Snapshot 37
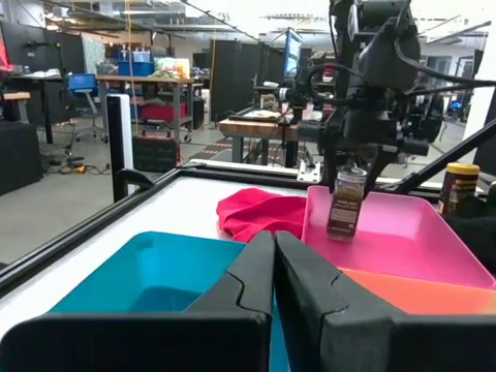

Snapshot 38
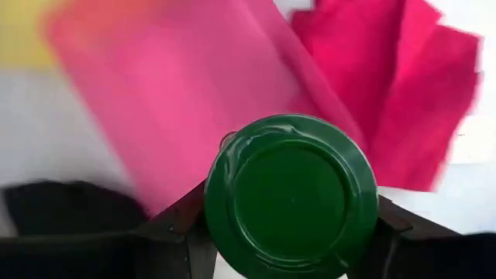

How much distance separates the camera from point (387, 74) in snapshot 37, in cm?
38.6
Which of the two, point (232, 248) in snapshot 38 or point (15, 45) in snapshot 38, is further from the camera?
point (15, 45) in snapshot 38
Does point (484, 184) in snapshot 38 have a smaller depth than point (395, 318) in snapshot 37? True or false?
false
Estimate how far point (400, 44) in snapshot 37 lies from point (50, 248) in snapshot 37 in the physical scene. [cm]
50.2
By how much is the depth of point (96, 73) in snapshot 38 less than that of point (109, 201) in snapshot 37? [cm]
263.3
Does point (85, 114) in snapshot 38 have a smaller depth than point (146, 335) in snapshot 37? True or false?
false
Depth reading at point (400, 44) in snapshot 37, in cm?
37.8
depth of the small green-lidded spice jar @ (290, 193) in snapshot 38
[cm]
6.7
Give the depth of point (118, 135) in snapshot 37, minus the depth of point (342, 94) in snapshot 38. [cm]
82.6
